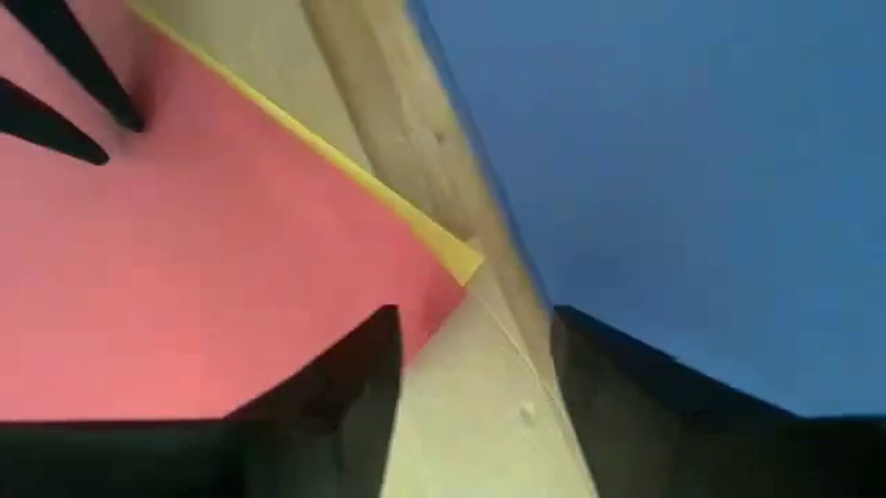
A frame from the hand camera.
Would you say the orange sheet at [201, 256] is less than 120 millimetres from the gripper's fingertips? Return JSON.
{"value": true}
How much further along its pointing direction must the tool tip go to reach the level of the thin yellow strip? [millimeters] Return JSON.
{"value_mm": 20}
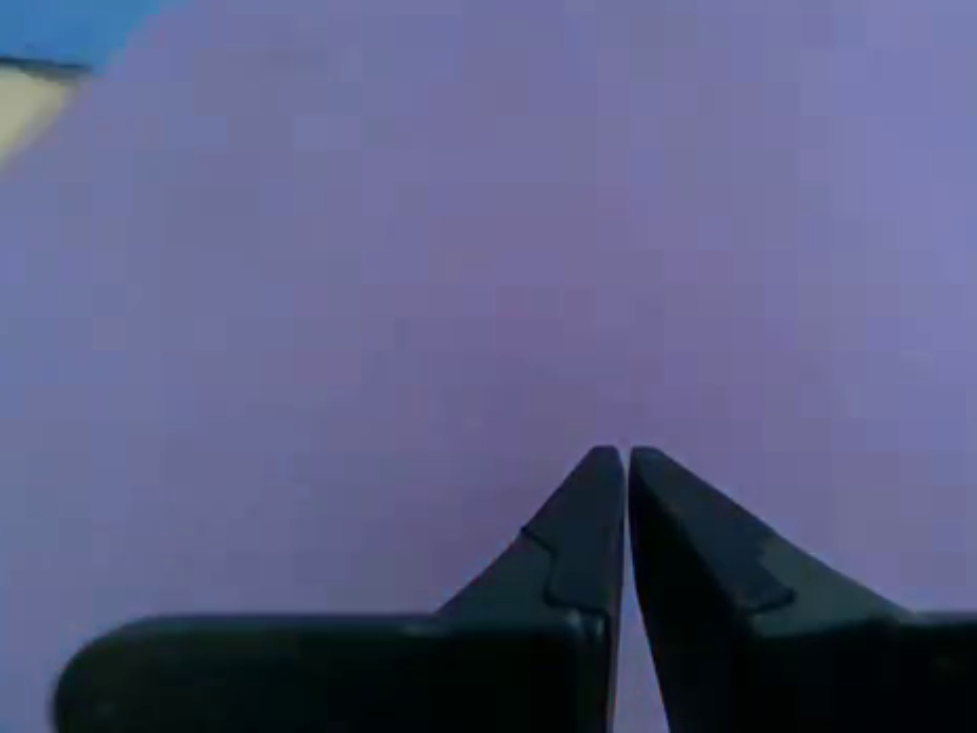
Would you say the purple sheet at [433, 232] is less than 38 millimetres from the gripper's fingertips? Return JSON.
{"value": false}
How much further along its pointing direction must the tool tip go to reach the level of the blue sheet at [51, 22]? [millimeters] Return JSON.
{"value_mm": 34}
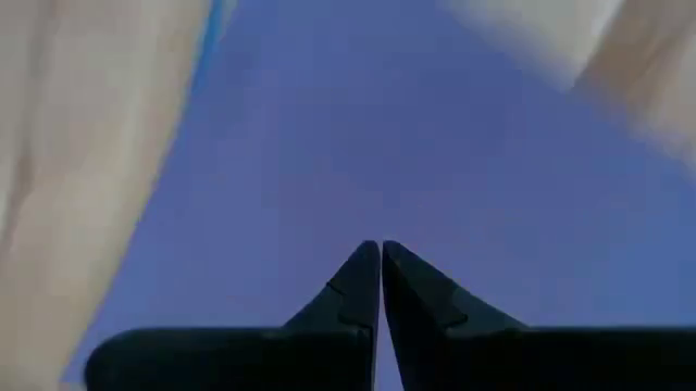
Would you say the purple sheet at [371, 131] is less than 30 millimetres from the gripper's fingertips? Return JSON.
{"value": false}
